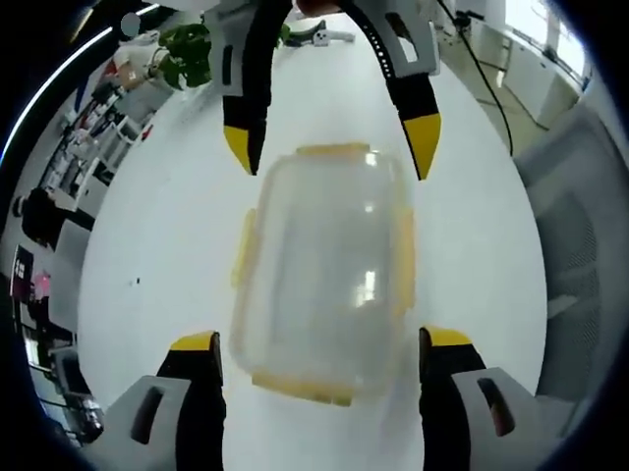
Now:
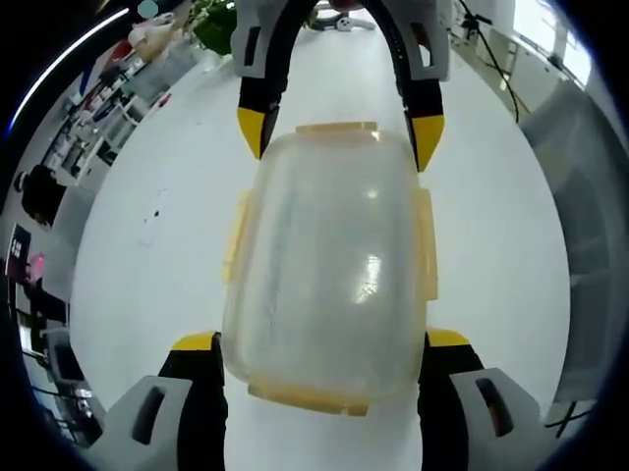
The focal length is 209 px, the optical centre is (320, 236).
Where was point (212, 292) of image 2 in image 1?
hidden
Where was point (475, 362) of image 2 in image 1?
on the gripper
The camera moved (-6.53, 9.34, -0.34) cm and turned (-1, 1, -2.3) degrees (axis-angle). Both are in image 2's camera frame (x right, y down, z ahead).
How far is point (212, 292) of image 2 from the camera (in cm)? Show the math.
Match in image 1: hidden, so can't triangulate
Depth ≈ 18.6 cm
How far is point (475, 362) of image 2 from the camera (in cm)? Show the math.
Match in image 1: it moves with the camera, so can't triangulate
Depth ≈ 5.8 cm
